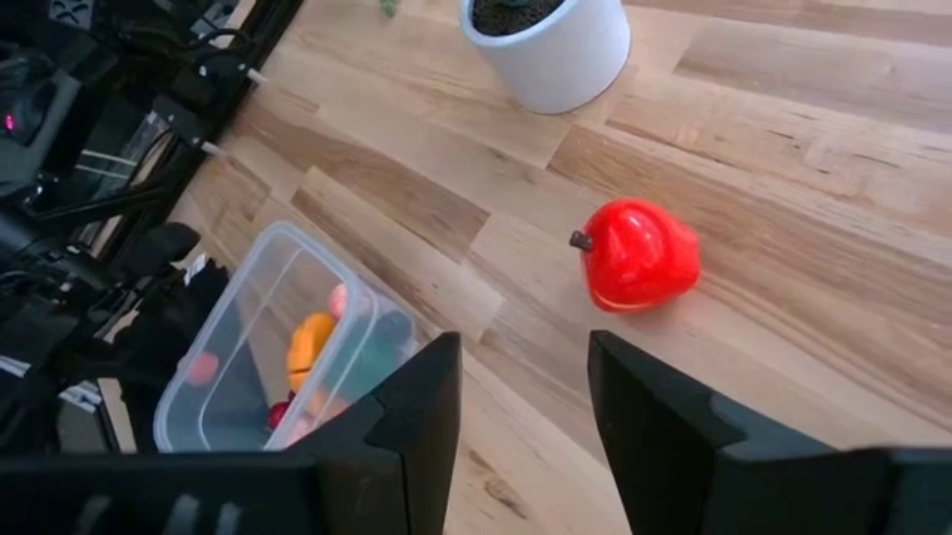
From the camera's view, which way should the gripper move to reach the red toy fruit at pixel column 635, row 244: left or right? Right.
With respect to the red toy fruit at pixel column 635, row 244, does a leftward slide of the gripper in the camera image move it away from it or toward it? Away from it.
